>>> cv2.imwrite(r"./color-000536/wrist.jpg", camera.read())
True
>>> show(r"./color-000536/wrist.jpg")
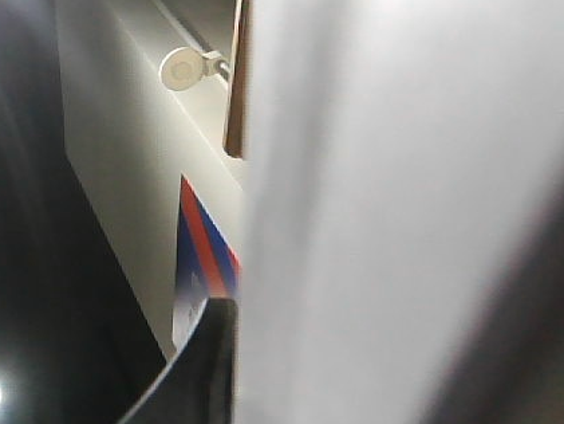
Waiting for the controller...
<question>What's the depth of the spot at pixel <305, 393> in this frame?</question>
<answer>6.3 cm.</answer>
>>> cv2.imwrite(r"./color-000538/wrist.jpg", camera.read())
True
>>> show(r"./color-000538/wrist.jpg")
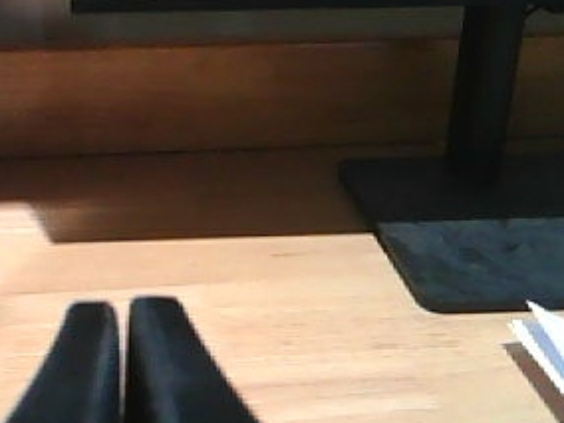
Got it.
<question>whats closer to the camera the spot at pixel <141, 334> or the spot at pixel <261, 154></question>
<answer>The spot at pixel <141, 334>.</answer>
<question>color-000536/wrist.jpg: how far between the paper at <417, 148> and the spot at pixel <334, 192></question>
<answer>1.1 cm.</answer>
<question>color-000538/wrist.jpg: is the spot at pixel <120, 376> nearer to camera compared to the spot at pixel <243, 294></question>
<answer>Yep.</answer>
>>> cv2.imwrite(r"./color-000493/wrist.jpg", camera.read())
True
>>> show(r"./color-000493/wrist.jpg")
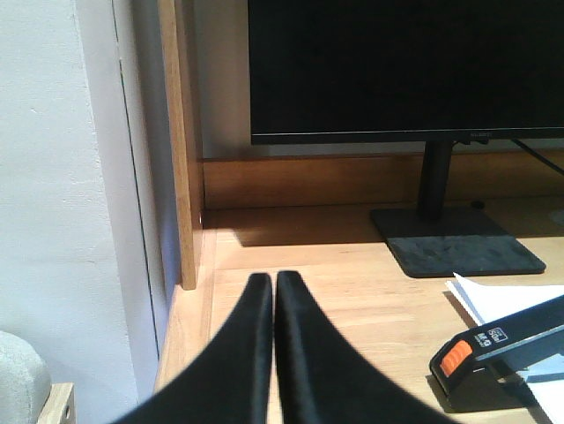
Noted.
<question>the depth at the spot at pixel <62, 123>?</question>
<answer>40.2 cm.</answer>
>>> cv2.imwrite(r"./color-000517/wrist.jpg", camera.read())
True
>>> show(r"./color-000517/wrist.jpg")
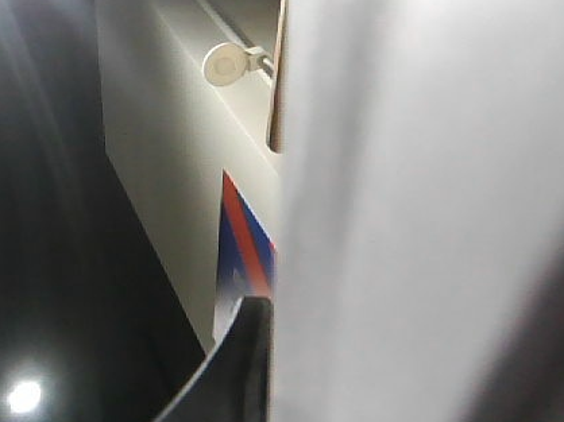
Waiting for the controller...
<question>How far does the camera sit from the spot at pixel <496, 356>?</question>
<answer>4.7 cm.</answer>
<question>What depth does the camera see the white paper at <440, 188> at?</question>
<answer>4.6 cm.</answer>
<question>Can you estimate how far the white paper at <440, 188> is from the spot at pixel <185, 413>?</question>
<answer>4.9 cm.</answer>
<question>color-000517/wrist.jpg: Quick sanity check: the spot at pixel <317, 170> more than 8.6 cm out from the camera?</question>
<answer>Nope.</answer>
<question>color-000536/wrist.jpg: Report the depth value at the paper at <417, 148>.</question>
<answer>4.4 cm.</answer>
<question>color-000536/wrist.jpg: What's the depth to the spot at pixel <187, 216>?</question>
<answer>160.5 cm.</answer>
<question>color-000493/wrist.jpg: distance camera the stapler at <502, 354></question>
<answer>32.5 cm.</answer>
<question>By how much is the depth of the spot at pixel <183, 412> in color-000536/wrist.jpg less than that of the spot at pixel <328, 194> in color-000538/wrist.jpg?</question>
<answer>57.8 cm.</answer>
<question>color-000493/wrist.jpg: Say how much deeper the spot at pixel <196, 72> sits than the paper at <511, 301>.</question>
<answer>11.8 cm.</answer>
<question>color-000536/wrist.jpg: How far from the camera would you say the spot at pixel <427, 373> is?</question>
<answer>4.8 cm.</answer>
